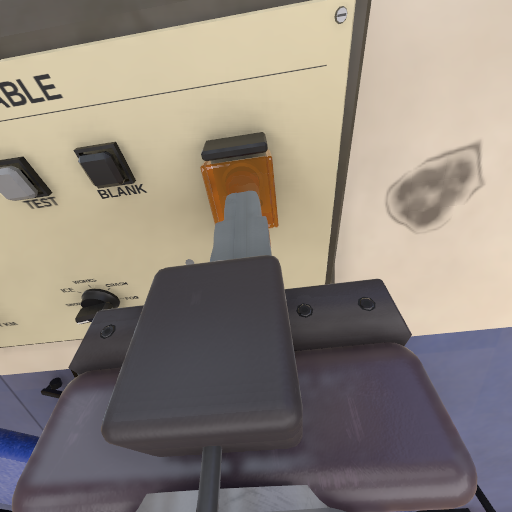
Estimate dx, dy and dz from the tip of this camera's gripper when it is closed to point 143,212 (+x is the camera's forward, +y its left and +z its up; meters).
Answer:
(0.035, 0.084, 0.005)

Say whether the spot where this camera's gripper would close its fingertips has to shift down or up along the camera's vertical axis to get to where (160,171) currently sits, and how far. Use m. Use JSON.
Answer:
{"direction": "up", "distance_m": 0.030}

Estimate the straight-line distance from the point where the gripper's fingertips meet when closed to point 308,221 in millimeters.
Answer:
70

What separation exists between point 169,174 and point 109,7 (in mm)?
84

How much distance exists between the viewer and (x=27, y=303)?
10.48 inches

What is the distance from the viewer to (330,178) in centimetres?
17.6

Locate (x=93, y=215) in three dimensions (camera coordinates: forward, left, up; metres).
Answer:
(0.191, 0.131, 0.033)

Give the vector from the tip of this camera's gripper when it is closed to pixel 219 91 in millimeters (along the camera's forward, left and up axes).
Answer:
(-19, 14, 65)

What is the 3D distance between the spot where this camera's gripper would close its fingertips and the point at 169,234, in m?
0.09

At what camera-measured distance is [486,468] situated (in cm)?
184.3

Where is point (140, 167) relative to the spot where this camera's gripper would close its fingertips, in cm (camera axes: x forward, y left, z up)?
(1.0, 7.4, 3.2)

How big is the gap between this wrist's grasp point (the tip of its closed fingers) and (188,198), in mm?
55

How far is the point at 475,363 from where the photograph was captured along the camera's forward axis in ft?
4.59

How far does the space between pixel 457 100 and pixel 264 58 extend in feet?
0.79

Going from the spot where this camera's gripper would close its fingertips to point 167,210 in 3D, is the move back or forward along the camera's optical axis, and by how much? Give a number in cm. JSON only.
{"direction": "forward", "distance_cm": 3.5}

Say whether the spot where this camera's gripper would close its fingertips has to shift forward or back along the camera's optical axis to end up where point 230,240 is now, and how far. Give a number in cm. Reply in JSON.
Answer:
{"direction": "back", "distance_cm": 4.3}

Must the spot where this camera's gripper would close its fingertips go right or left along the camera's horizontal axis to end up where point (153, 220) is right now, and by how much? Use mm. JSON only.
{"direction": "left", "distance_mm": 78}

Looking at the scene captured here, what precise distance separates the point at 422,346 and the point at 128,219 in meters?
1.66

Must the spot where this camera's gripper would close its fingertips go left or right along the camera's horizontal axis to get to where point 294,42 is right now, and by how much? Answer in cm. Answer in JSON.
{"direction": "right", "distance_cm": 2.7}

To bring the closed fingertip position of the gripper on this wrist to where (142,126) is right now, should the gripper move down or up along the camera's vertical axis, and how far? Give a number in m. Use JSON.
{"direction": "up", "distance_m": 0.051}
